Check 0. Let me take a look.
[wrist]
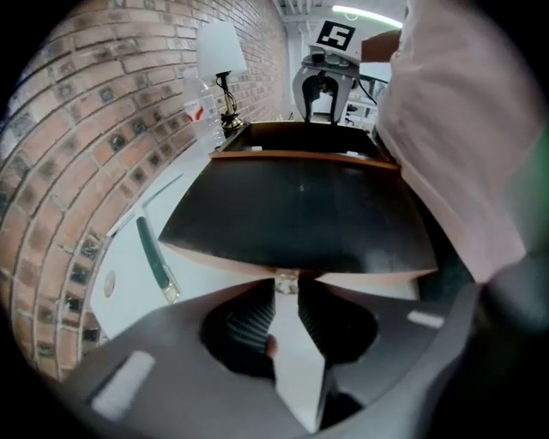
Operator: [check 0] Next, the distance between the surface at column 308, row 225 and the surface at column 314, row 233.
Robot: 0.8 cm.
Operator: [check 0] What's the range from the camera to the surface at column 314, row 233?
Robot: 9.7 cm.
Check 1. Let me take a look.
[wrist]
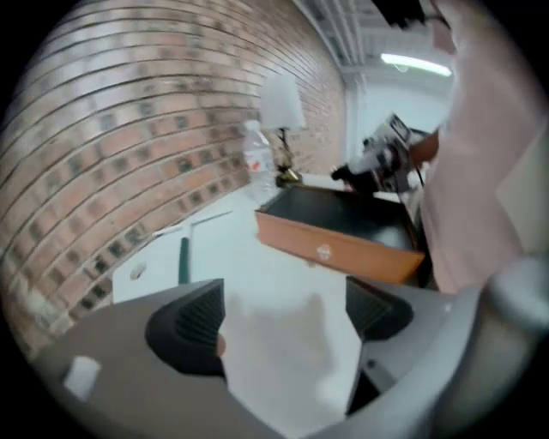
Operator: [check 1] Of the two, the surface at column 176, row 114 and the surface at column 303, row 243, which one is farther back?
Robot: The surface at column 176, row 114.
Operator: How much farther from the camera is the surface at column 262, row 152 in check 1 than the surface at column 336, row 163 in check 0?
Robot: 15.7 cm.
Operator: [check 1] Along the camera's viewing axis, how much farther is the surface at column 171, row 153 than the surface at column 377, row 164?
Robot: 10.3 cm.
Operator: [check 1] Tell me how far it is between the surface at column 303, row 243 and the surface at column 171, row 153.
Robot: 39.4 cm.
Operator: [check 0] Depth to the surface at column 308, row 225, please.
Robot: 10.1 cm.
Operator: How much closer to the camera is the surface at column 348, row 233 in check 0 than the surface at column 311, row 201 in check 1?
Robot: 13.2 cm.
